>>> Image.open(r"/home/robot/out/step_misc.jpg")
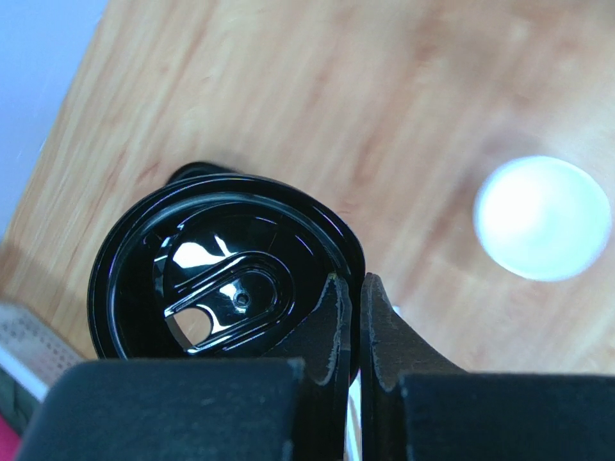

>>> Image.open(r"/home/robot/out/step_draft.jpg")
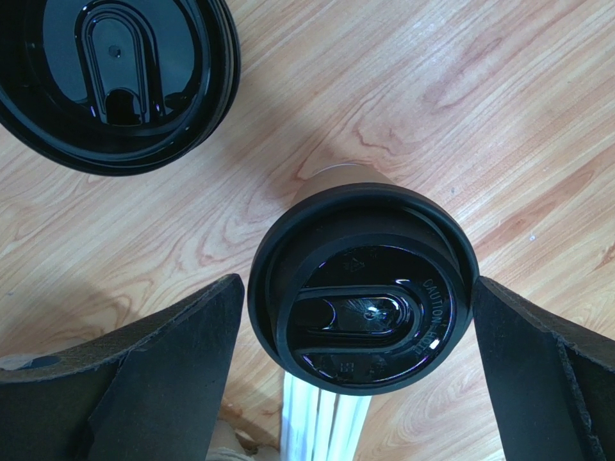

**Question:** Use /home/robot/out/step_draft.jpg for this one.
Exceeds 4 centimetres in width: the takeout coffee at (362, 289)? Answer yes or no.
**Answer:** yes

